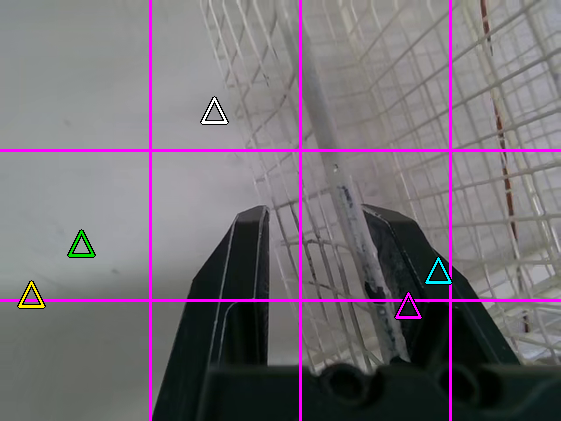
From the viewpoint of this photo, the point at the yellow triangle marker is 5.4 inches away.
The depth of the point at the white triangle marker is 6.5 inches.
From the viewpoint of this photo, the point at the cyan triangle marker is 2.8 inches away.
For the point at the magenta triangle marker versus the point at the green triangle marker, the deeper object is the point at the green triangle marker.
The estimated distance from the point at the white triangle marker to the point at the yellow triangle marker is 4.4 inches.
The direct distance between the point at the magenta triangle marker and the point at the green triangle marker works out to 5.3 inches.
